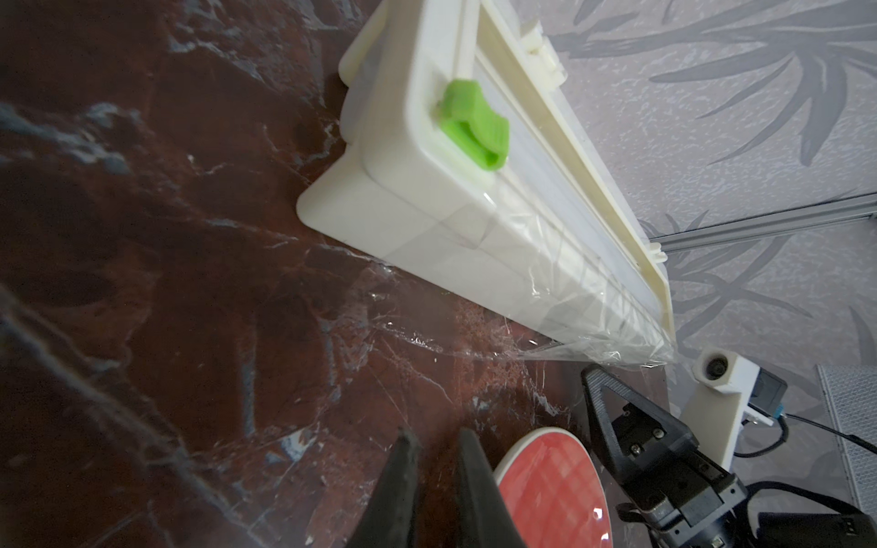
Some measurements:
The green slider at pixel (476,128) is roughly 0.5 inches across.
At full length, the green slider at pixel (476,128) measures close to 0.8 inches.
The distance from the camera to the green slider at pixel (476,128) is 2.9 inches.
